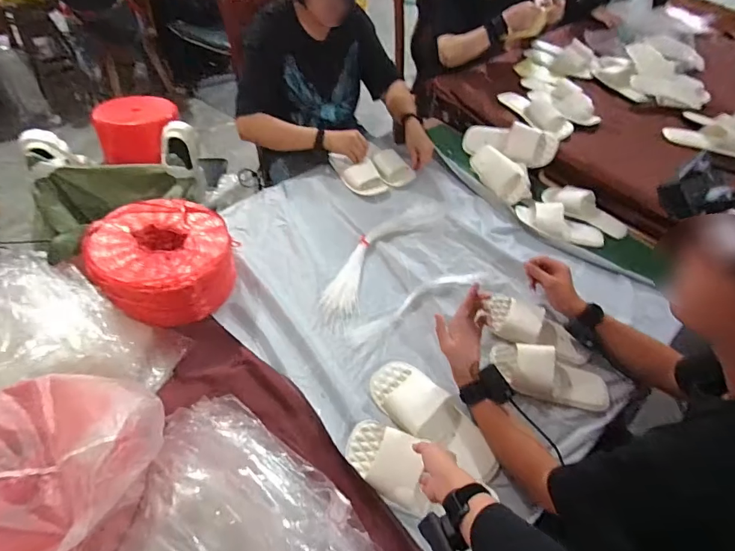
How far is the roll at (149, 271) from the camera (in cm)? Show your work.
Endpoints: (81, 264), (235, 265)
True size ≈ 33.7 cm
Size in pixels = √((235 - 81)² + (265 - 264)²) = 154 px
Focal length ≈ 420 px
Depth = focal length × true size / size in pixels = 420 × 33.7 / 154 = 91.9 cm
